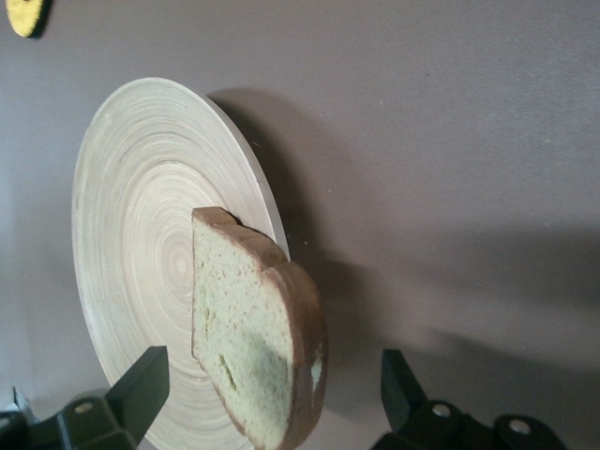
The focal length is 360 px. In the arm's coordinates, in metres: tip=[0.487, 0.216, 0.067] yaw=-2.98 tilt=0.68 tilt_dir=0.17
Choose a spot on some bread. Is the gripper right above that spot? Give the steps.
Bread: at (254, 327)
Where the gripper would land: (282, 356)
Error right in the image ≈ -0.026 m
Error up in the image ≈ 0.005 m
Image right, in the arm's axes = (cos(yaw), sin(yaw)) = (cos(-2.98), sin(-2.98)) = (-0.987, -0.161)
Image up, in the arm's axes = (-sin(yaw), cos(yaw)) = (0.161, -0.987)
Move = error right * image right + error up * image up = -0.026 * (-0.987, -0.161) + 0.005 * (0.161, -0.987) = (0.026, -0.001) m
New position = tip + move = (0.487, 0.216) + (0.026, -0.001) = (0.513, 0.215) m
Distance to move = sqrt(0.026^2 + (-0.001)^2) = 0.026 m
Lined up (within 0.02 m)? 0.026 >= 0.02, so no
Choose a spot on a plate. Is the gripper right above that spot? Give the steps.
Plate: at (142, 234)
Where the gripper would land: (282, 356)
Error right in the image ≈ -0.229 m
Error up in the image ≈ 0.030 m
Image right, in the arm's axes = (cos(yaw), sin(yaw)) = (cos(-2.98), sin(-2.98)) = (-0.987, -0.161)
Image up, in the arm's axes = (-sin(yaw), cos(yaw)) = (0.161, -0.987)
Move = error right * image right + error up * image up = -0.229 * (-0.987, -0.161) + 0.030 * (0.161, -0.987) = (0.231, 0.007) m
New position = tip + move = (0.487, 0.216) + (0.231, 0.007) = (0.718, 0.223) m
Distance to move = sqrt(0.231^2 + 0.007^2) = 0.231 m
Lined up (within 0.02 m)? 0.231 >= 0.02, so no
